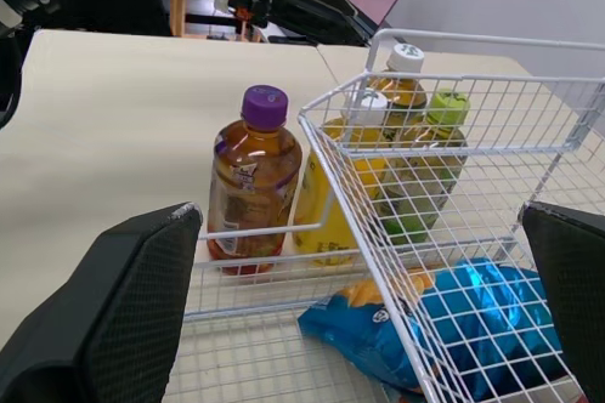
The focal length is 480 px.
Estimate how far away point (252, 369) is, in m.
0.32
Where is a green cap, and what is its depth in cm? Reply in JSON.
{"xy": [448, 107], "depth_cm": 34.2}
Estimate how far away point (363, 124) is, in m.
0.32
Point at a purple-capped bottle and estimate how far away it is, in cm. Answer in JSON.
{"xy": [256, 164], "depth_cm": 31.0}
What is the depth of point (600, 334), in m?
0.08
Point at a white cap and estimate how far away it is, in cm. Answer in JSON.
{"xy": [407, 56], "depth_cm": 38.8}
